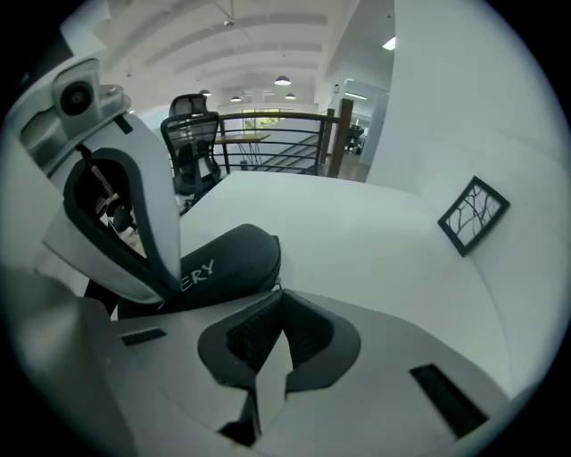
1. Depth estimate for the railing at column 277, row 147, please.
199.8 centimeters
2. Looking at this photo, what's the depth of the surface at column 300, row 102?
301.2 centimeters
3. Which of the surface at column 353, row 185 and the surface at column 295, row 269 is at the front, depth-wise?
the surface at column 295, row 269
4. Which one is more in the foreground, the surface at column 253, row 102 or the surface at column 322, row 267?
the surface at column 322, row 267
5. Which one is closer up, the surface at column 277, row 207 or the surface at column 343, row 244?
the surface at column 343, row 244
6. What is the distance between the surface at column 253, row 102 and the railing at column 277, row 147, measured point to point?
276.3 centimeters
